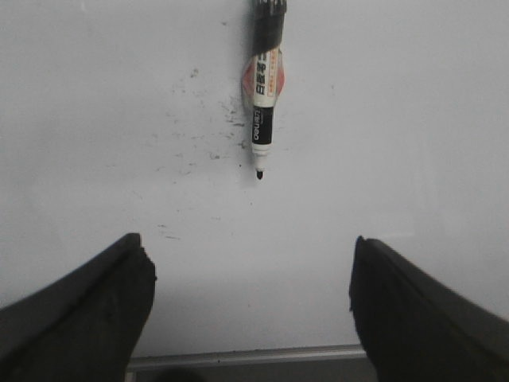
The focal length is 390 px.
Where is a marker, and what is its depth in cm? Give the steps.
Location: (267, 91)
Opposite edges: (253, 89), (278, 90)
Apparent size = sqrt((278 - 253)^2 + (90 - 89)^2) = 25 px
True size: about 1.7 cm
Depth = focal length * true size / apparent size = 390 * 1.7 / 25 = 26.5 cm
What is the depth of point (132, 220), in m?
0.334
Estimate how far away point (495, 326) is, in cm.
6.8
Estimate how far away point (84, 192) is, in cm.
32.3
